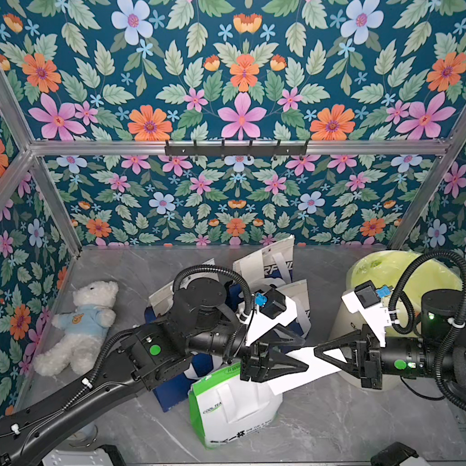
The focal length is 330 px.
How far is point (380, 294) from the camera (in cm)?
48.7
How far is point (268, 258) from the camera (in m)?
0.906
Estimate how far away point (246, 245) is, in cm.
125.8
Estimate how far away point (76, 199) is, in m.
1.106
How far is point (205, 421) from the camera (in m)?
0.692
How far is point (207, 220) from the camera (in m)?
1.178
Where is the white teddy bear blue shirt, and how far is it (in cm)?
(83, 327), 94.2 cm
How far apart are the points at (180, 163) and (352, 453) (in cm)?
90.8
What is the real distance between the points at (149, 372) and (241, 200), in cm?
79.2
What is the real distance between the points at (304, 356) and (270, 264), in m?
0.409
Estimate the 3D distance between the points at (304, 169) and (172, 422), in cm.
81.9
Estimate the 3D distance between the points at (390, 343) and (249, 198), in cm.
73.4
